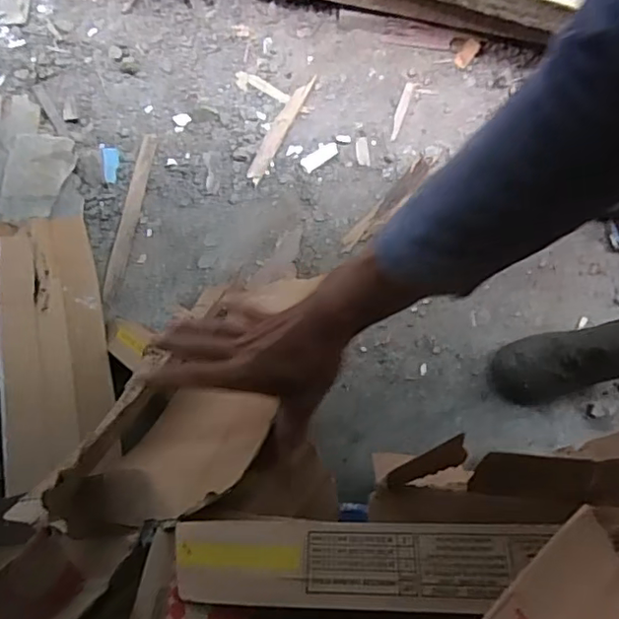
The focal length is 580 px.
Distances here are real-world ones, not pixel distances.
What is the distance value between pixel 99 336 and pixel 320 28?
69.7cm

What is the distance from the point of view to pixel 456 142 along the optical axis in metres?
1.07

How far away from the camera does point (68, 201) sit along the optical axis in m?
1.00

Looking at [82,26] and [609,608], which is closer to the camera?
[609,608]

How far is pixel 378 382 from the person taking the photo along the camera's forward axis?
0.98 m

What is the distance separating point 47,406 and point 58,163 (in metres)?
0.44

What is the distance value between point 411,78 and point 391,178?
201 mm

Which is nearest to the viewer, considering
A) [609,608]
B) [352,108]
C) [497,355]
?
[609,608]

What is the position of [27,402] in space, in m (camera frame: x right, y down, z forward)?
(-0.399, 0.131, 0.815)

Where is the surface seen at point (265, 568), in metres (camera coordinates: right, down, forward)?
(-0.031, 0.180, 0.402)

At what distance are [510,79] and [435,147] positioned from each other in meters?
0.19

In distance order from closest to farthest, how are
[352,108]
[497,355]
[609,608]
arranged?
1. [609,608]
2. [497,355]
3. [352,108]

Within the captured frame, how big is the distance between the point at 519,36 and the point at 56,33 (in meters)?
0.84

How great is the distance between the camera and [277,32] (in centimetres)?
110.9

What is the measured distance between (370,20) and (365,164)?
0.27m

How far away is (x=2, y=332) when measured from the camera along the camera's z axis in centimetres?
87.3

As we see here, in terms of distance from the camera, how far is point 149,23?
42.92 inches

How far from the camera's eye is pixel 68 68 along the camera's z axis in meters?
1.06

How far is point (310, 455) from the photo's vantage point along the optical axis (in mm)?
568

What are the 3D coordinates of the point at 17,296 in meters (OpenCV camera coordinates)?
(-0.456, -0.021, 0.902)

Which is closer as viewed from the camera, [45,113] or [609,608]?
[609,608]

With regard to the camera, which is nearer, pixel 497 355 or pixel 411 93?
pixel 497 355

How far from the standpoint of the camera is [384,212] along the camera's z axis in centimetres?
102.7
